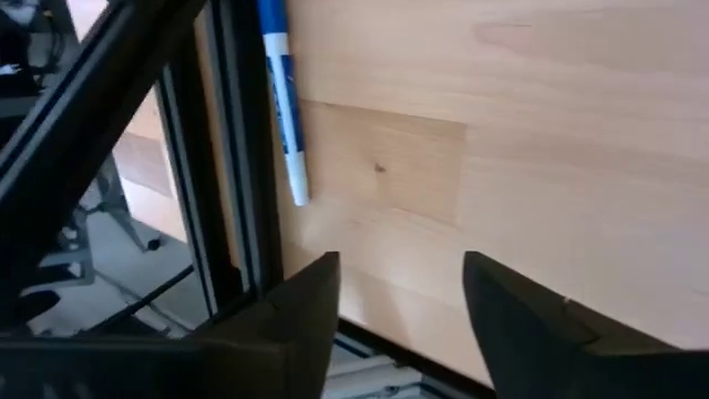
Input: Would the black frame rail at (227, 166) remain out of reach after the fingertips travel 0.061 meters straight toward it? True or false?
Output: true
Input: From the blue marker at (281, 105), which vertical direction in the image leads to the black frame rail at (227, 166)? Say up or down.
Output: down
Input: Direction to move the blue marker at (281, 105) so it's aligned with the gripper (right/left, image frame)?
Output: right
